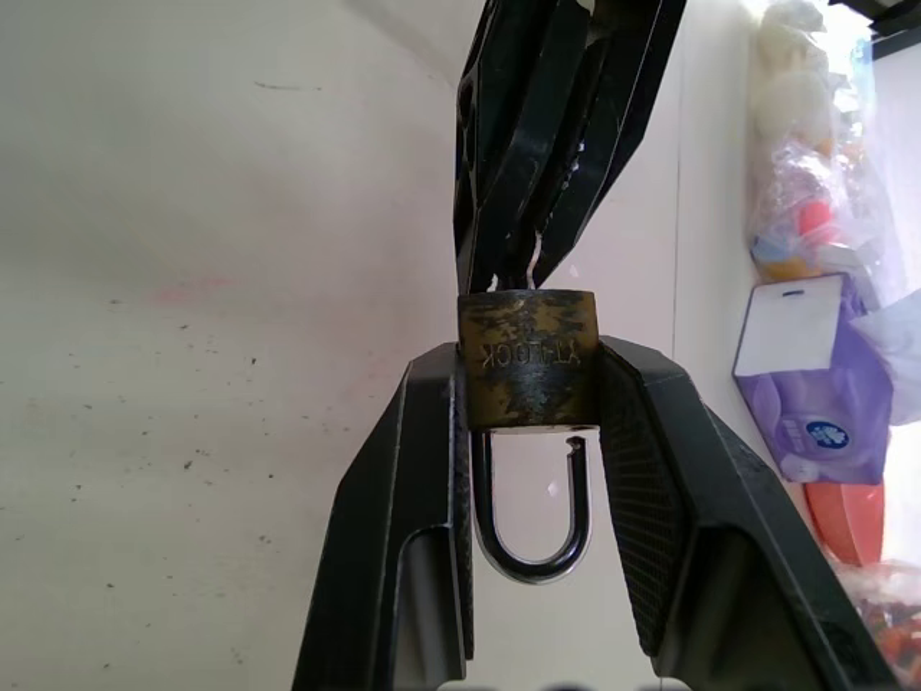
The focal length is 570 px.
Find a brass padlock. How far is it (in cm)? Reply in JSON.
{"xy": [528, 341], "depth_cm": 9.4}
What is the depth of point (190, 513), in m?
0.13
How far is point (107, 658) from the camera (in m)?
0.11
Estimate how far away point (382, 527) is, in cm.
6.1
